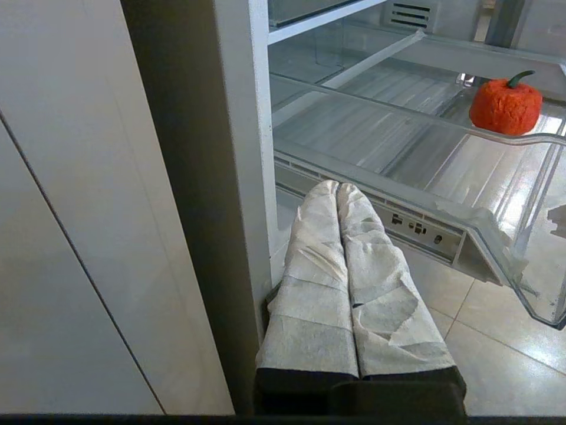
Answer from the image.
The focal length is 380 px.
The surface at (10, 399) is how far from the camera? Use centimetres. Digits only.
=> 19.7
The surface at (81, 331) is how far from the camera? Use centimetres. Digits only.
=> 21.8
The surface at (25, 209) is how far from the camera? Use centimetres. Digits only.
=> 17.0
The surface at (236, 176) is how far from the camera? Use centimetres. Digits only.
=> 28.0
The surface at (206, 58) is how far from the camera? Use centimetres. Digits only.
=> 23.4
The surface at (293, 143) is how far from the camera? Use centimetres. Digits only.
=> 37.9
